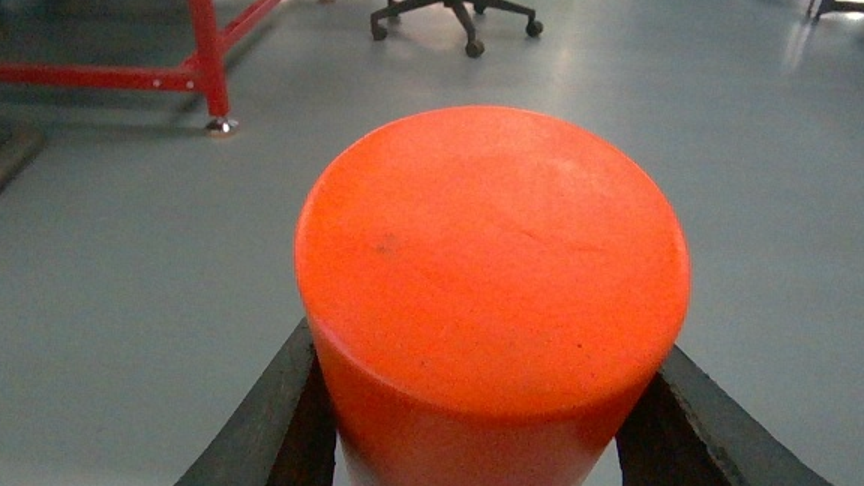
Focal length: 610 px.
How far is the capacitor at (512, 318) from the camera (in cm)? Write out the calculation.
Physical span ≈ 4.3 cm
Edge pixels: (321, 369), (689, 272)
Apparent span = sqrt((689 - 321)^2 + (369 - 272)^2) = 381 px
Depth = focal length * physical span / apparent span = 610 * 4.3 / 381 = 6.9 cm
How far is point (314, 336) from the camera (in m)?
0.069
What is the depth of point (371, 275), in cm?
6.6
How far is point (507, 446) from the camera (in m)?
0.063
